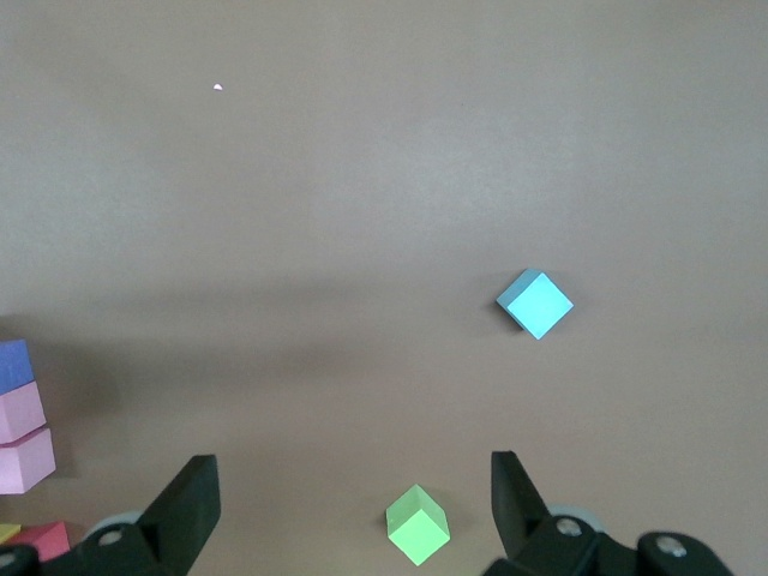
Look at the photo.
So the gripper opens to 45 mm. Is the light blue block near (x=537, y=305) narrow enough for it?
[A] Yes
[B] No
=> [B]
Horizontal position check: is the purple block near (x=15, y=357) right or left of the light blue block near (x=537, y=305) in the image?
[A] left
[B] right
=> [A]
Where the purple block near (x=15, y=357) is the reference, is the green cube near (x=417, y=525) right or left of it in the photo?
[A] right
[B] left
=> [A]
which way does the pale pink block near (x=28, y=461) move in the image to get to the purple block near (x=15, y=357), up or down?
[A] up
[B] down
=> [A]
